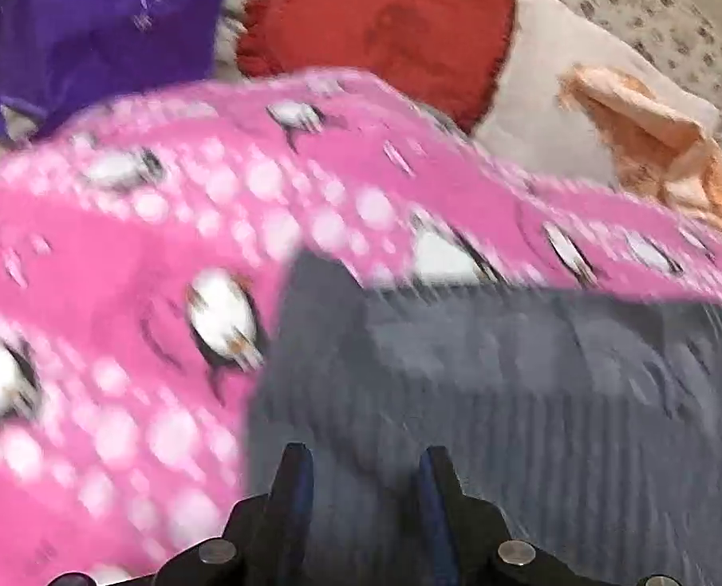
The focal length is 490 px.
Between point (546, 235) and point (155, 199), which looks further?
point (546, 235)

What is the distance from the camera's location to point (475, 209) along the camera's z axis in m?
0.28

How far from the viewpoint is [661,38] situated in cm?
68.9

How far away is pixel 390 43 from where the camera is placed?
64.9 cm

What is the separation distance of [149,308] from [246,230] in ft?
0.20

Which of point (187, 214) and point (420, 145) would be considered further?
point (420, 145)

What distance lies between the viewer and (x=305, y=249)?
23.2 centimetres

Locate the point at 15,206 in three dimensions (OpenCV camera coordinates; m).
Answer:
(-0.198, -0.055, 0.230)

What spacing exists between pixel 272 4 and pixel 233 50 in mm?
99

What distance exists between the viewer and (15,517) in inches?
5.24

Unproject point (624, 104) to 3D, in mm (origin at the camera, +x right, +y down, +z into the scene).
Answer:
(355, -267, 569)

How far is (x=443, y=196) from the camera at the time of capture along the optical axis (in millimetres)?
272

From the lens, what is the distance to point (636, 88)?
57.2 centimetres

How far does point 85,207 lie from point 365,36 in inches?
21.56

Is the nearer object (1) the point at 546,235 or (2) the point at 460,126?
(1) the point at 546,235

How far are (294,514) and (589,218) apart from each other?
37.1cm

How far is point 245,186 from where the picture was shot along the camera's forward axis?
247 mm
